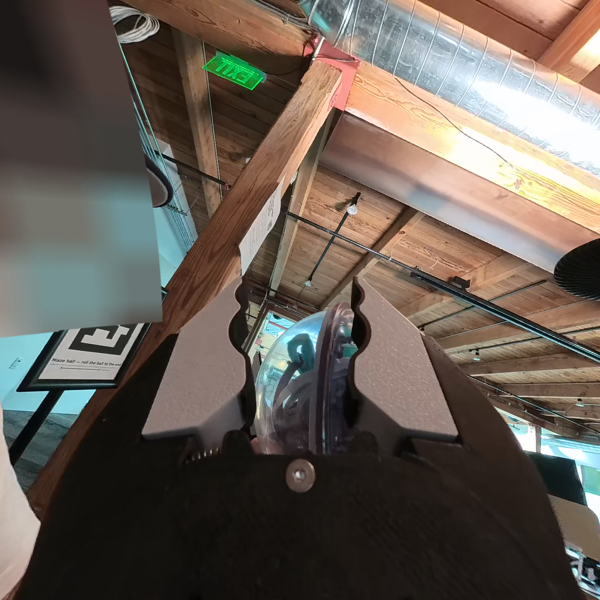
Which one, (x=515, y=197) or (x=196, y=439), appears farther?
(x=515, y=197)

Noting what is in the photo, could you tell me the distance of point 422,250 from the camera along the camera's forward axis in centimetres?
329.9

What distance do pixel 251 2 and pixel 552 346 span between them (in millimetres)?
5692

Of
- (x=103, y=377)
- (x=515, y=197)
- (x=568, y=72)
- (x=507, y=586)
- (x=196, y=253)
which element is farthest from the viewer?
(x=515, y=197)

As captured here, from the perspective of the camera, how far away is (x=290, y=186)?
3.196 m

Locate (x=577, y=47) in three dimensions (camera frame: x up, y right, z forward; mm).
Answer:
(1289, 1414, 1283)

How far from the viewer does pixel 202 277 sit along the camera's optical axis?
0.913 m

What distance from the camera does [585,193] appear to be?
5.274 feet

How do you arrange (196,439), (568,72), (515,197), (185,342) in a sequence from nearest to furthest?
(196,439), (185,342), (568,72), (515,197)

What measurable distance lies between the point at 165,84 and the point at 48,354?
10.636 ft

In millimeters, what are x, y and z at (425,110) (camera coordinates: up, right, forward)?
(1155, 764, 1532)

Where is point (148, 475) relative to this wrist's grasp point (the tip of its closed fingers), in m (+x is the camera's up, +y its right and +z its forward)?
(-0.051, -0.032, -0.100)

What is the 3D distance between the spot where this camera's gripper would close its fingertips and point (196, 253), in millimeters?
892

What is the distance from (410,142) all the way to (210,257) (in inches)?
63.71

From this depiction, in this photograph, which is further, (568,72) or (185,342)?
(568,72)

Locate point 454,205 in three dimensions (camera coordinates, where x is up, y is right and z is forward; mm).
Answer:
(602, 985, 1608)

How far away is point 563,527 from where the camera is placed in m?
1.424

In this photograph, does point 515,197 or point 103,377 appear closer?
point 103,377

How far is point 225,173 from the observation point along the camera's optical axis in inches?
131.61

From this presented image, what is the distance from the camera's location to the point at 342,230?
3.525 m

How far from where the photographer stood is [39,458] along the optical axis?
1.985 metres

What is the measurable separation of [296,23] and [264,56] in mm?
247

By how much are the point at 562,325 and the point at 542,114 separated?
3.198 metres

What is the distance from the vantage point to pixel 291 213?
2954mm

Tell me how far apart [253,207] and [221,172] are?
2.782 m

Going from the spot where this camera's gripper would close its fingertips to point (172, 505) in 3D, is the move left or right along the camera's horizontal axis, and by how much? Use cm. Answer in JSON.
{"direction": "left", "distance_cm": 2.3}

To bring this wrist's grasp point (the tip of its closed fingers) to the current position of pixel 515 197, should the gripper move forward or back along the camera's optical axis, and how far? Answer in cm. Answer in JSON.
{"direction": "forward", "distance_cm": 163.2}
